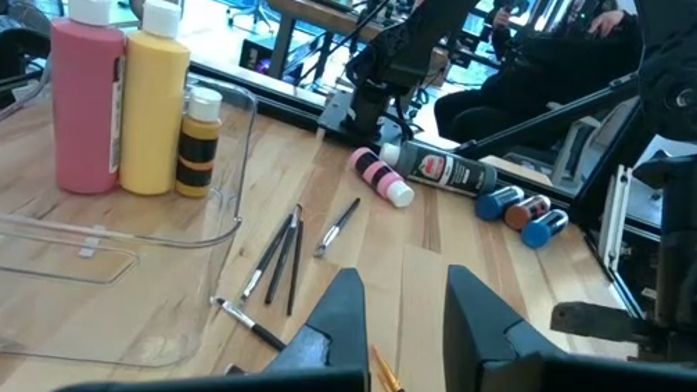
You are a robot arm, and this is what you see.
Point (448, 175) is at a depth of 24 inches.
In camera coordinates, point (380, 100) has a depth of 26 inches.
Seen from the camera, point (349, 71) lies at a depth of 26 inches.
